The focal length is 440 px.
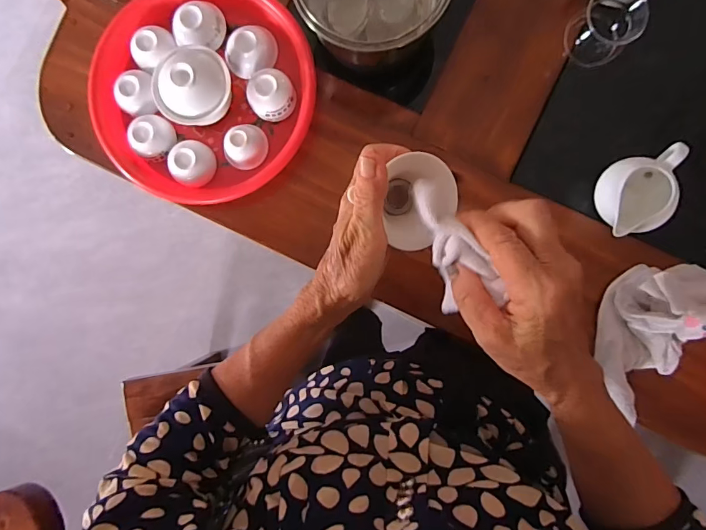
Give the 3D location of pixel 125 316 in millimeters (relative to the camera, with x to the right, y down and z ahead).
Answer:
(-679, 154, 1318)

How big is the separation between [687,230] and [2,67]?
1779 mm

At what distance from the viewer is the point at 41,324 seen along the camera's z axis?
1.304 metres

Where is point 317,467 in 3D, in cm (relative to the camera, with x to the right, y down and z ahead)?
(-2.4, 13.8, 29.9)

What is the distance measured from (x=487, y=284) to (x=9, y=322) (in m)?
1.507

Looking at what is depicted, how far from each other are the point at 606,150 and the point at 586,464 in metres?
0.356

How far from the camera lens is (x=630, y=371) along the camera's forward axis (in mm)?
488

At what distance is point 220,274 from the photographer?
1292 mm

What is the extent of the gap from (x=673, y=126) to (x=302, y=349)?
0.487 metres

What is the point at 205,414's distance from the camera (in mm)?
306

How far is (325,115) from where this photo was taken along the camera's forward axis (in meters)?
0.536

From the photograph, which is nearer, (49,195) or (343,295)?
(343,295)

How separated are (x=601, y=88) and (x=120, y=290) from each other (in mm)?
1309

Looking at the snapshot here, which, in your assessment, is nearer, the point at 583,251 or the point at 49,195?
the point at 583,251

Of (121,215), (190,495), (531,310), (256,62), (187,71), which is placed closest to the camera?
(531,310)

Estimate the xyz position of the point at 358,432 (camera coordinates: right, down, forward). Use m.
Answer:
(0.004, 0.124, 0.326)

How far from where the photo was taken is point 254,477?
1.022 ft

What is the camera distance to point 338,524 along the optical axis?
263 mm

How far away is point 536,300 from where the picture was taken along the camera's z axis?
9.62 inches

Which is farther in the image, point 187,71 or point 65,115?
point 65,115

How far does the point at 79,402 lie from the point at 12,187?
2.234 ft

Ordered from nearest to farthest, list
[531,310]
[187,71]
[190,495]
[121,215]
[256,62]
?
[531,310] < [190,495] < [187,71] < [256,62] < [121,215]

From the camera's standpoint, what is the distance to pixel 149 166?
52.8 centimetres
